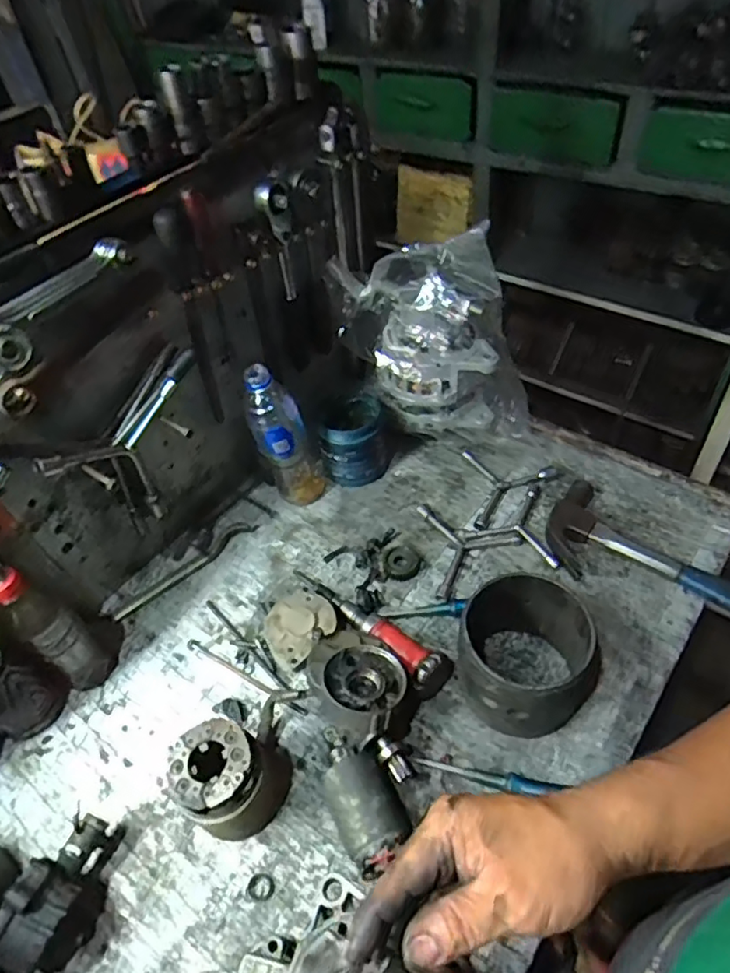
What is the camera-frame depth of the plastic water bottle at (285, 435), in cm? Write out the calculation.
Opposite edges: (252, 364), (310, 504)
Physical size parallel to the image plane ≈ 19.1 cm
Size in pixels = √((310 − 252)² + (504 − 364)²) = 152 px
Focal length ≈ 600 px
Depth = focal length × physical size / size in pixels = 600 × 19.1 / 152 = 75.4 cm
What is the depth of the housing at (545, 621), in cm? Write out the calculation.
Opposite edges: (527, 573), (527, 739)
Physical size parallel to the image plane ≈ 16.3 cm
Size in pixels = 739 − 573 = 166 px
Depth = focal length × physical size / size in pixels = 600 × 16.3 / 166 = 58.9 cm
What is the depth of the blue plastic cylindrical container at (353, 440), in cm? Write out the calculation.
Opposite edges: (355, 395), (354, 488)
Physical size parallel to the image plane ≈ 12.8 cm
Size in pixels = √((355 − 354)² + (488 − 395)²) = 93 px
Depth = focal length × physical size / size in pixels = 600 × 12.8 / 93 = 82.6 cm
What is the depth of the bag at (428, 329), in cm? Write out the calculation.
Opposite edges: (469, 228), (515, 438)
Physical size parallel to the image plane ≈ 28.3 cm
Size in pixels = √((515 − 469)² + (438 − 228)²) = 215 px
Depth = focal length × physical size / size in pixels = 600 × 28.3 / 215 = 79.0 cm
